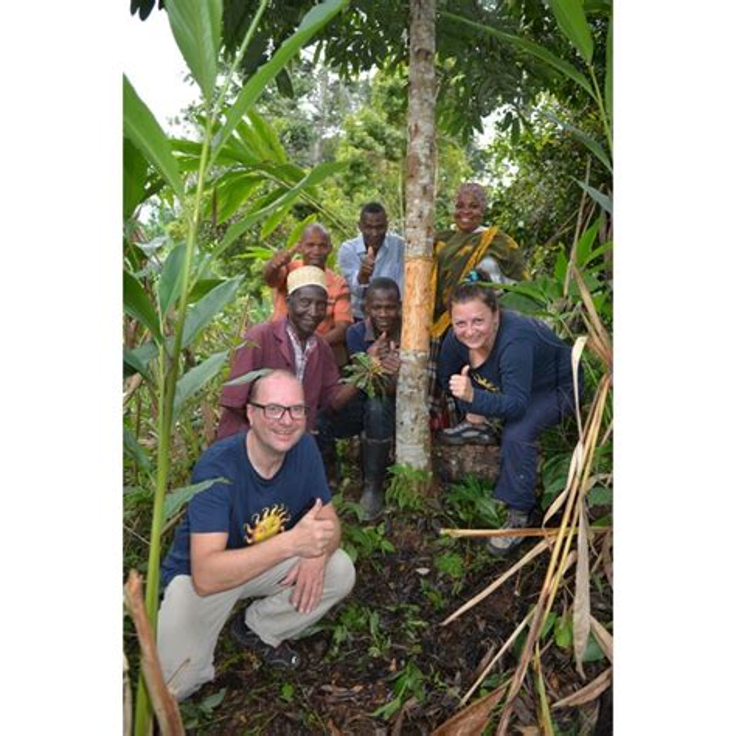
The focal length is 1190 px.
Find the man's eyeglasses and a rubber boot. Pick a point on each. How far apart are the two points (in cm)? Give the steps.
Man's eyeglasses: at (281, 410), depth ≈ 409.5 cm
Rubber boot: at (374, 475), depth ≈ 449.9 cm
Offset in the image plane ≈ 41.5 cm
Depth offset = 449.9 − 409.5 = 40.4 cm
Total distance = √(offset in the image plane² + depth offset²) = √(41.5² + 40.4²) = 57.9 cm
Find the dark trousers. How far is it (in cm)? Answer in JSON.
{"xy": [528, 446], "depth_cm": 433.9}
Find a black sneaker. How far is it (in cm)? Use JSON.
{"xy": [263, 648], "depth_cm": 403.4}
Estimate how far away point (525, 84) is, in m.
5.241
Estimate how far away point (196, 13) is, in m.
3.474
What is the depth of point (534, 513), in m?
4.337
